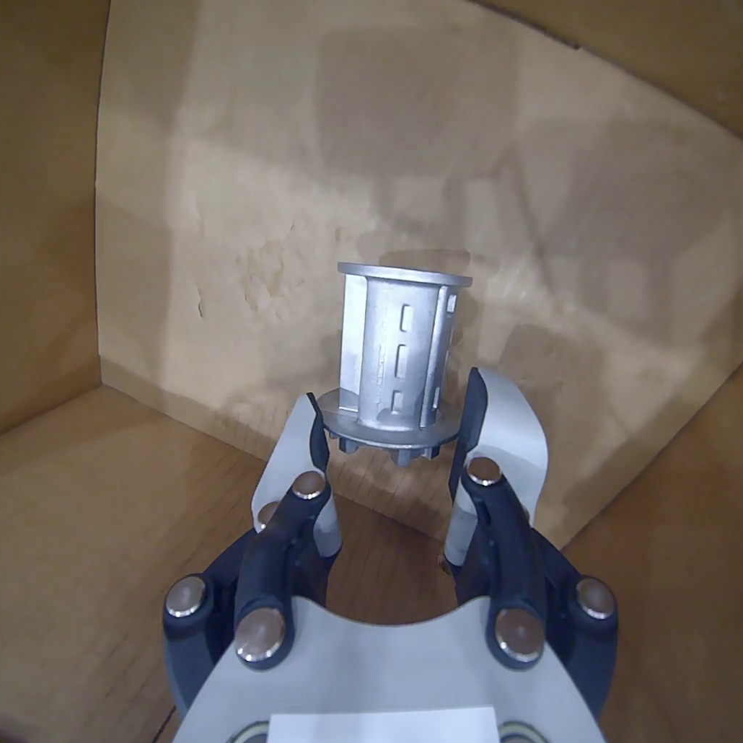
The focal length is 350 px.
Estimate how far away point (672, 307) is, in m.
0.13
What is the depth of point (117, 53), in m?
0.12
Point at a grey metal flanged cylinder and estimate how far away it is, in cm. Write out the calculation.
Position in the image: (399, 316)
Opposite edges: (384, 448), (404, 268)
Size in the image = √((404 - 384)² + (448 - 268)²) = 181 px
Real size ≈ 5.4 cm
Distance = focal length · real size / size in the image = 350 · 5.4 / 181 = 10.4 cm
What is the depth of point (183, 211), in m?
0.15
